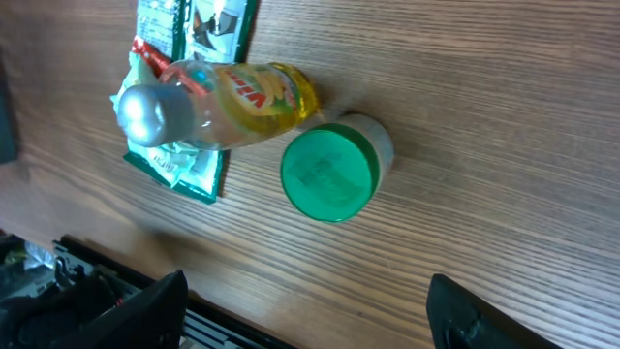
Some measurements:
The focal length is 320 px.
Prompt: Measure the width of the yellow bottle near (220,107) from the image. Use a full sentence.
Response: To fit around the yellow bottle near (220,107), the fingers should spread 5.2cm.

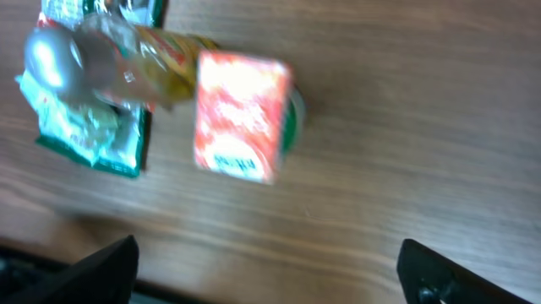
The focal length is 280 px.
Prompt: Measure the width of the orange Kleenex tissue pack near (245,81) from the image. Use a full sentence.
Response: To fit around the orange Kleenex tissue pack near (245,81), the fingers should spread 5.5cm.

